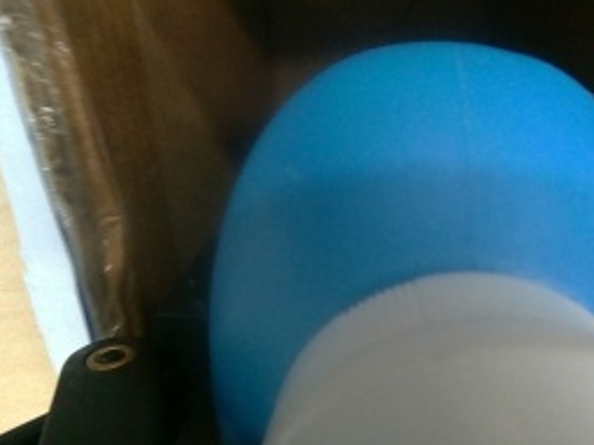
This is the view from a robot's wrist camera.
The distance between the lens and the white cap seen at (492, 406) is 50 mm.
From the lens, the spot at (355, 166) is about 78 mm away.
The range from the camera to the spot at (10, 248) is 275 mm.
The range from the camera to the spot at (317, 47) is 213 mm.
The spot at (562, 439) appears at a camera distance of 46 mm.
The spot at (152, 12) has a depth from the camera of 95 mm.
